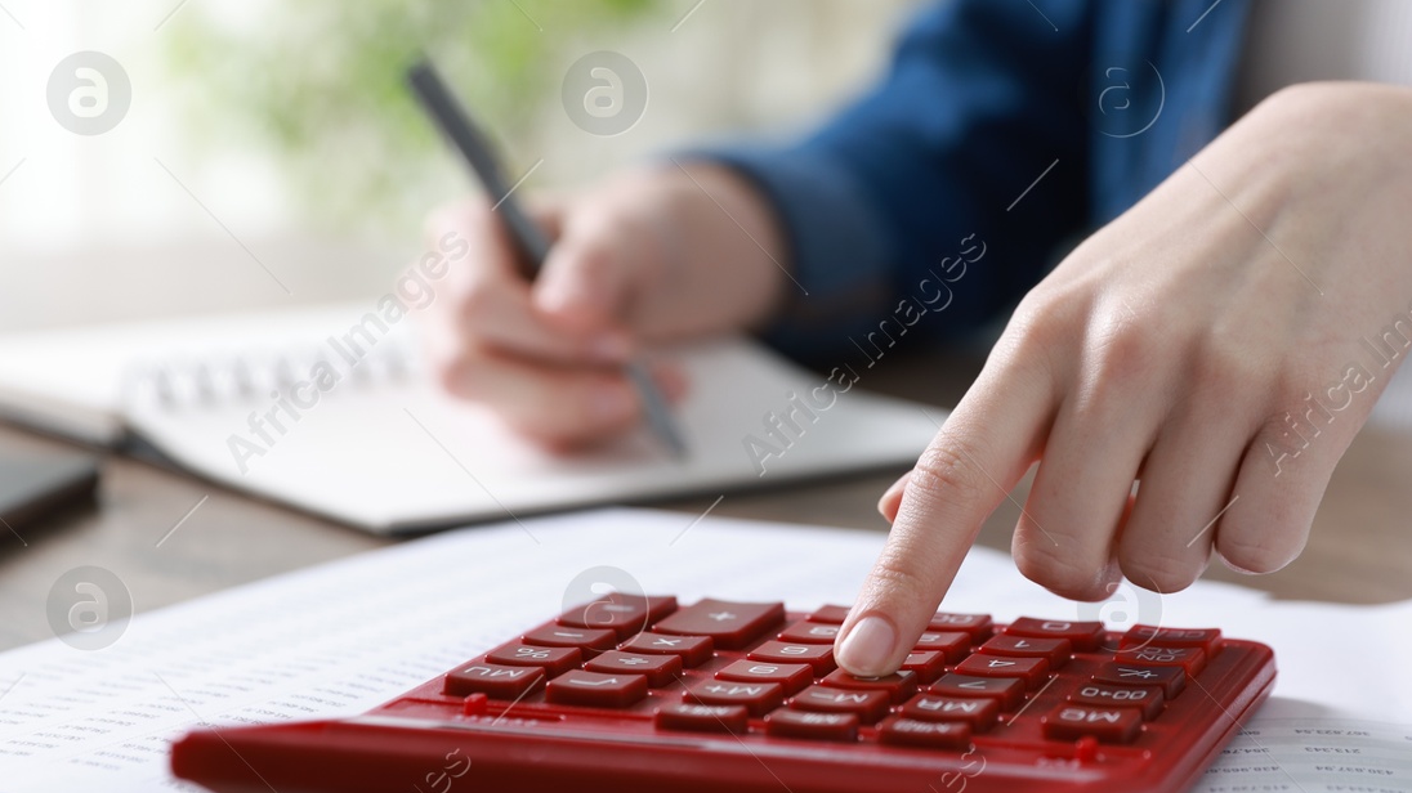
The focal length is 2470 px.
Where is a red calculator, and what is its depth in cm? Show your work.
Pixel: (765, 751)
Opposite edges: (179, 776), (1260, 702)
Size in pixels = sqrt((1260 - 179)^2 + (776 - 702)^2) = 1084 px
Physical size ≈ 16.5 cm
Depth = focal length * physical size / size in pixels = 2470 * 16.5 / 1084 = 37.6 cm
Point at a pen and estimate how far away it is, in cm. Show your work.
Pixel: (522, 224)
Opposite edges: (415, 67), (687, 455)
Size in pixels = sqrt((687 - 415)^2 + (455 - 67)^2) = 474 px
Physical size ≈ 13.1 cm
Depth = focal length * physical size / size in pixels = 2470 * 13.1 / 474 = 68.3 cm
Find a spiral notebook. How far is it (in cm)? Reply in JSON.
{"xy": [392, 421], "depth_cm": 67.1}
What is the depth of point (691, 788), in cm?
36.4
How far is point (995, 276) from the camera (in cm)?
90.1
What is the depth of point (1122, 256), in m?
0.45
